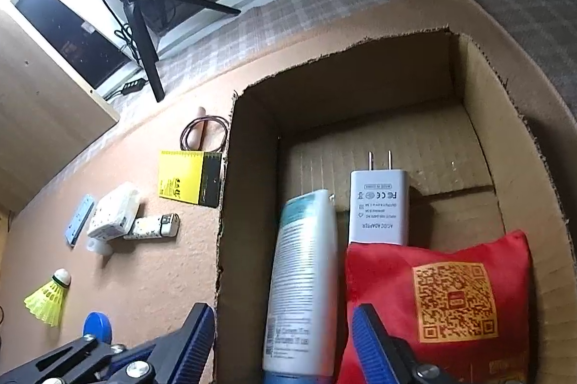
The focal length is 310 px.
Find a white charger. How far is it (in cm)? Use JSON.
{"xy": [380, 209], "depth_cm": 17.0}
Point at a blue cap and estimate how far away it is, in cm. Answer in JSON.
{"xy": [97, 326], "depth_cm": 28.3}
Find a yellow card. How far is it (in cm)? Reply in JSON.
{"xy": [190, 179], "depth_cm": 28.4}
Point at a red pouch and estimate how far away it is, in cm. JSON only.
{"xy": [436, 324], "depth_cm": 11.4}
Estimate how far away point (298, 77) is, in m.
0.198
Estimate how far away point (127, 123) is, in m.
0.432
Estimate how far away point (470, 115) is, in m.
0.177
